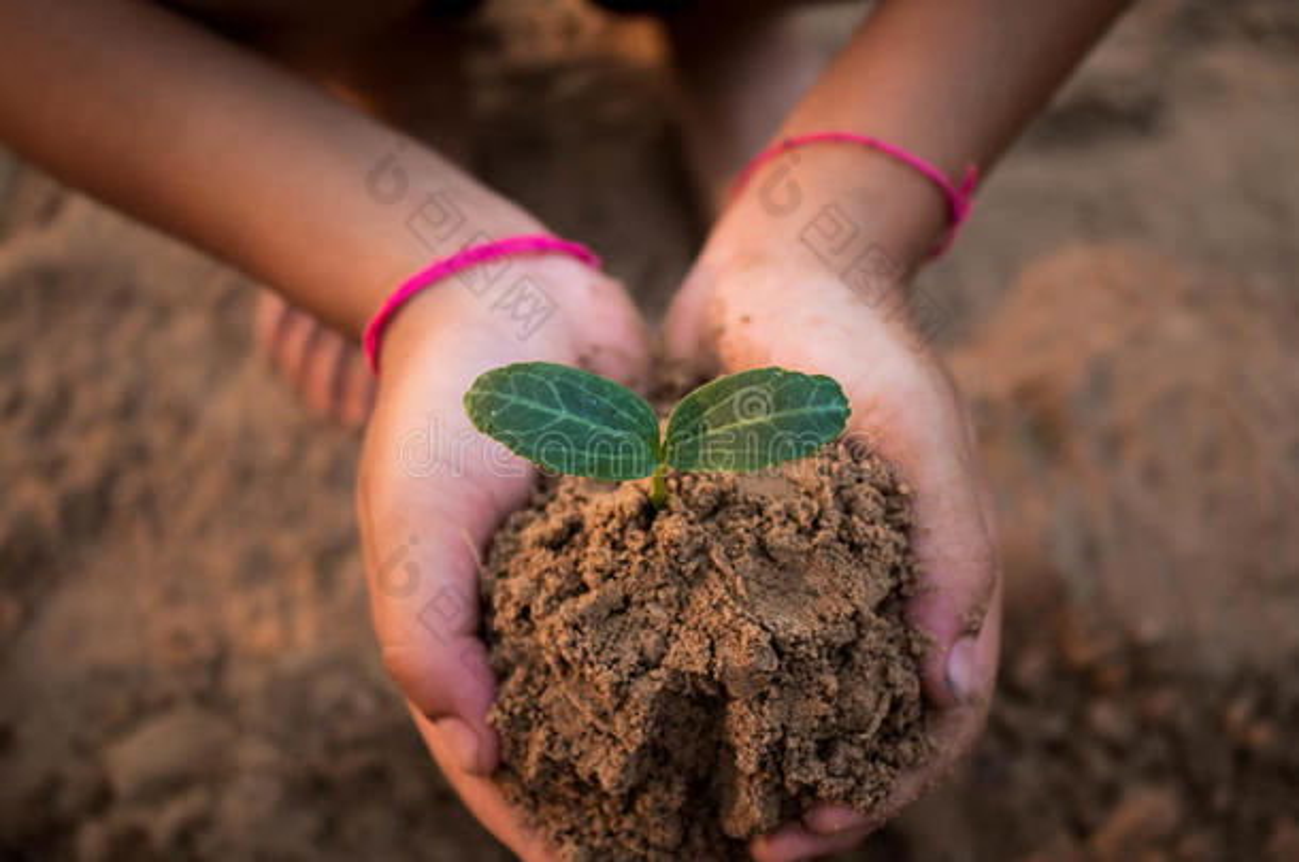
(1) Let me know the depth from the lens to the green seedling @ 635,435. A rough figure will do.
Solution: approximately 11 inches
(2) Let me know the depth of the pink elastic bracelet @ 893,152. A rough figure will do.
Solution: approximately 14 inches
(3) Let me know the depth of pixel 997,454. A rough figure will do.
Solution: approximately 18 inches
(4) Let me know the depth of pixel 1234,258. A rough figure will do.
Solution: approximately 19 inches
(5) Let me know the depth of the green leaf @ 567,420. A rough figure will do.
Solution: approximately 11 inches
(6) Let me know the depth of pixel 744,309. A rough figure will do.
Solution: approximately 13 inches
